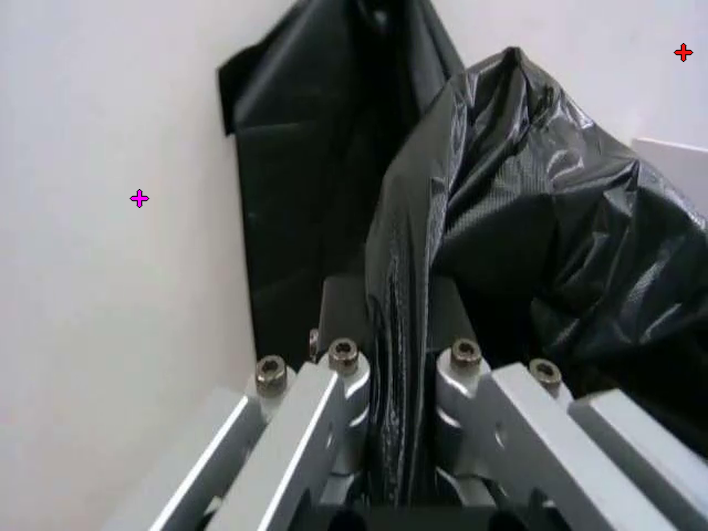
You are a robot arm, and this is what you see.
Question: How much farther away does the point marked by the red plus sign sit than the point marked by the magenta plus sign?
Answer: 9.6 inches

